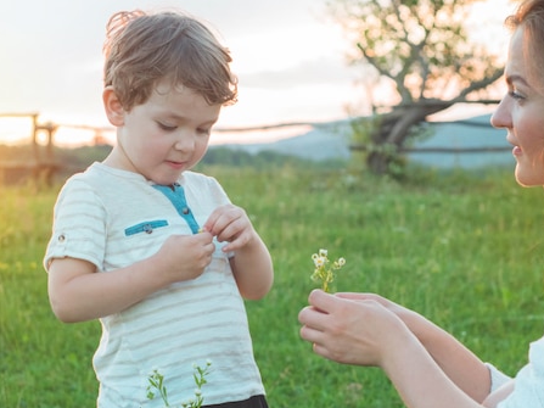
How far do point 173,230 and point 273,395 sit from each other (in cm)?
194

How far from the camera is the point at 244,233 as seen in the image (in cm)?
231

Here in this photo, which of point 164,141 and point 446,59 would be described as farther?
point 446,59

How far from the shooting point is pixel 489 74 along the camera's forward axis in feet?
50.2

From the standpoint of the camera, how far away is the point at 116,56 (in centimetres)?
241

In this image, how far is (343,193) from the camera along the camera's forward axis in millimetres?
12003

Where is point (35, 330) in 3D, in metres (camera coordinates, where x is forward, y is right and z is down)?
(4.89, -1.25, 0.67)

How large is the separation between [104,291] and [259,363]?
233 cm

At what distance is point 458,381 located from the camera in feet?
8.23

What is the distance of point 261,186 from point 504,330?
721cm

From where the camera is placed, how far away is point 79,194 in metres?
2.33

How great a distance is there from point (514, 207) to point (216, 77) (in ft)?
22.6

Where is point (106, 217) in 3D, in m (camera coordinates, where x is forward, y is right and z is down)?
(2.31, -0.42, 0.03)

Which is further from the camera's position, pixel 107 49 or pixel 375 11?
pixel 375 11

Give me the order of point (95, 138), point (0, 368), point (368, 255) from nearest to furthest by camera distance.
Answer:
1. point (0, 368)
2. point (368, 255)
3. point (95, 138)

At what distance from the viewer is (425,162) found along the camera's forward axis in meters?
15.0

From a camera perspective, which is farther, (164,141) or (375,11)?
(375,11)

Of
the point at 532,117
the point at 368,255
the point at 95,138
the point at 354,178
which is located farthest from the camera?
the point at 95,138

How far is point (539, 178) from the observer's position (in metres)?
2.06

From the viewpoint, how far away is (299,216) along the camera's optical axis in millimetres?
8739

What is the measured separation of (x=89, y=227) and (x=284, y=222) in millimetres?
5829

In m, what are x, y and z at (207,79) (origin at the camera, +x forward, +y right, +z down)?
(2.31, -0.16, -0.31)

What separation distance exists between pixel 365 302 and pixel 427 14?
13724 millimetres
